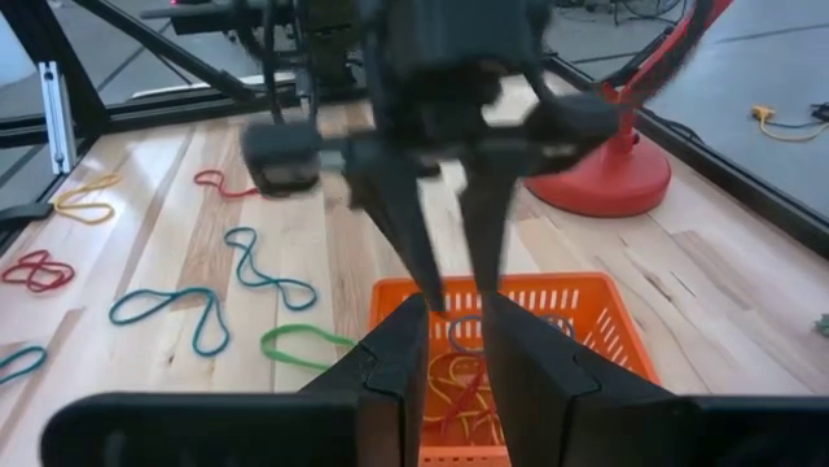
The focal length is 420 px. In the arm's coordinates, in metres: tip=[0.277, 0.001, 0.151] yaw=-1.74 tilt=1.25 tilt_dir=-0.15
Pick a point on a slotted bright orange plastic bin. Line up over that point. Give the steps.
Slotted bright orange plastic bin: pixel (577, 297)
Going straight down, the gripper lands: below the image
Gap right in the image ≈ 0.090 m
Gap up in the image ≈ 0.118 m
Image right, in the arm's axes = (cos(yaw), sin(yaw)) = (cos(-1.74), sin(-1.74)) = (-0.168, -0.986)
Image up, in the arm's axes = (-sin(yaw), cos(yaw)) = (0.986, -0.168)
Move = gap right × image right + gap up × image up = 0.090 × (-0.168, -0.986) + 0.118 × (0.986, -0.168) = (0.101, -0.109) m
Target = tip + move = (0.277, 0.001) + (0.101, -0.109) = (0.378, -0.108) m
Length of the move = √(0.101² + (-0.109)²) = 0.149 m
Lined up before the move (within 0.02 m)? 0.149 ≥ 0.02, so no
